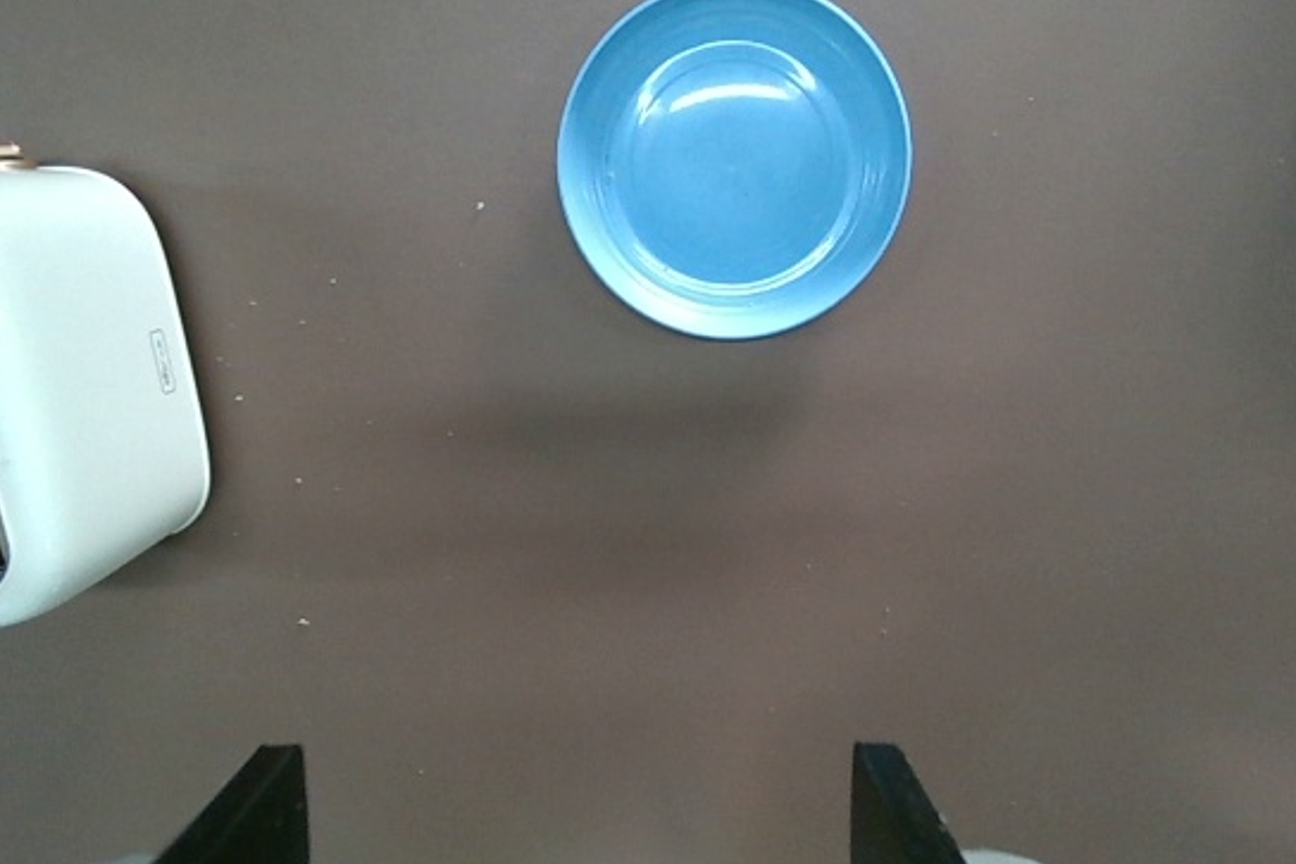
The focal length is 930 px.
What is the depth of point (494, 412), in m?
0.584
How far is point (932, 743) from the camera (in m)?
0.632
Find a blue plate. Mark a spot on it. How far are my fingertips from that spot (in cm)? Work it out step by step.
Where the fingertips would meet: pixel (584, 760), depth ≈ 16.4 cm
Blue plate: pixel (737, 153), depth ≈ 53.5 cm
Ahead = object depth - fingertip depth = 53.5 - 16.4 = 37.1 cm
Right of the fingertips ≈ 6.5 cm
Down from the fingertips ≈ -21.2 cm
Distance = sqrt(ahead^2 + right^2 + down^2) = sqrt(37.1^2 + 6.5^2 + (-21.2)^2) = 43.2 cm
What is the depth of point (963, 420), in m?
0.575
